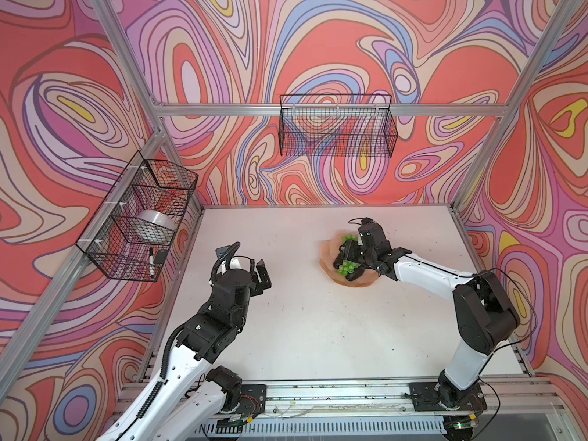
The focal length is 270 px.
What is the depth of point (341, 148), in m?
1.074
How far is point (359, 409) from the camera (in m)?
0.740
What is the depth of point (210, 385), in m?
0.633
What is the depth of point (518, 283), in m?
0.898
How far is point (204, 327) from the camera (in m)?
0.505
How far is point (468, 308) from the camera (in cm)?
48.1
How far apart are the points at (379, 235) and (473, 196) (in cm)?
68.6
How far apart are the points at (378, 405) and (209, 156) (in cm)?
103.2
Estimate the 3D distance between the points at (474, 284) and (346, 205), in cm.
80.1
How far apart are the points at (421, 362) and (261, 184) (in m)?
0.903
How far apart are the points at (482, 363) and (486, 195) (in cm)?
74.1
